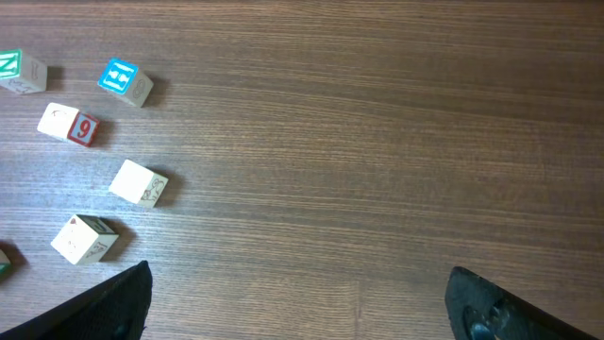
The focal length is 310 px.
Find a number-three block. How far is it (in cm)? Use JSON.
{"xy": [125, 80], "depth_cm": 28.4}
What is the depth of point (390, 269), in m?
0.27
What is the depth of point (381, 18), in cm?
32.8
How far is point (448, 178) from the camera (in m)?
0.28
